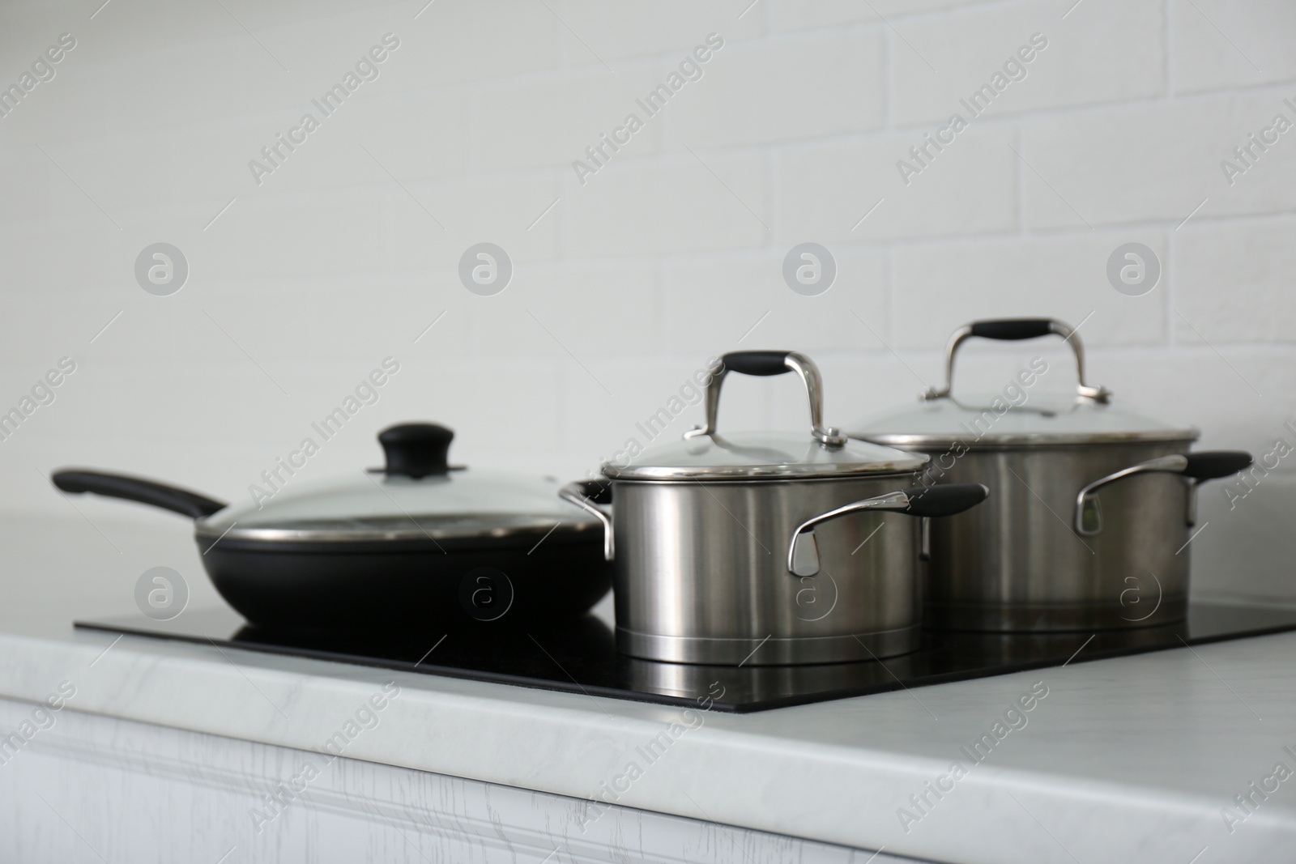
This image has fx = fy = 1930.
(1) Tell me the distance from the camera to the pot lid seen at (407,501). (Unit: centimeters) Round it. Write numbers in words.
Solution: one hundred thirty-two centimetres
(2) How far is the black frying pan body seen at (379,572) from me, looking through this camera, in centimeters? Round it. Write numbers in words.
Solution: one hundred twenty-six centimetres
(3) Give the depth of the point at (1046,4) relative to the camera. (Unit: centimeters) Round it. Write numbers in words.
Solution: one hundred fifty-three centimetres
(4) How far is the black frying pan body seen at (379,572) to the second stainless steel pot seen at (769,538), in centimeters? Round it. Write numbers in words.
Solution: twenty-eight centimetres
(5) Find the depth of the frying pan seen at (390,544). (Unit: centimeters) Round it. Write numbers in words.
Solution: one hundred twenty-six centimetres
(6) Does the second stainless steel pot seen at (769,538) fall at a range of less than 300 centimetres from the camera? (Y/N)
Solution: Y
(7) Tell me the depth offset from the point at (109,714) to the point at (1230,53). (Unit: centimeters) Round it. Write numbers in words.
Solution: twenty-two centimetres
(8) i need the depth for the point at (1274,117)
(Unit: centimeters) Round it. Write numbers in words.
Solution: one hundred forty-three centimetres
